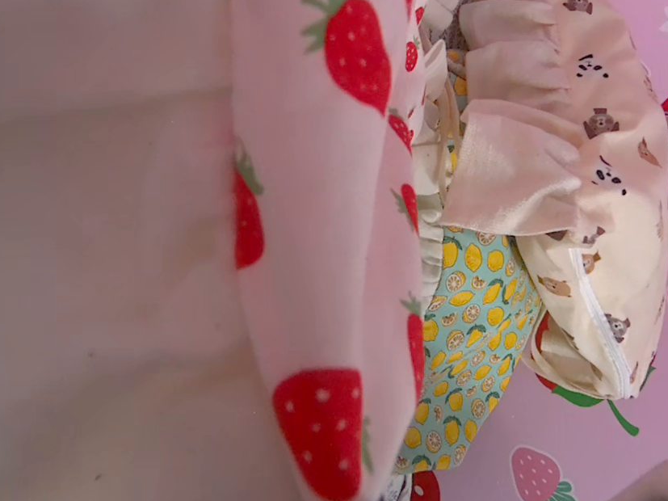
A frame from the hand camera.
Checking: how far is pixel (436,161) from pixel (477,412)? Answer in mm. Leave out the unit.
314
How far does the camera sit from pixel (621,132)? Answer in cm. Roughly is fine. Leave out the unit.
42
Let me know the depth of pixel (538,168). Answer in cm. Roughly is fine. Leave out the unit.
38
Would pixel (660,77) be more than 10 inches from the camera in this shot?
Yes
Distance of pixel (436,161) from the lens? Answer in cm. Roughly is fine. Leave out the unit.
42
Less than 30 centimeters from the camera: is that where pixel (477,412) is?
No
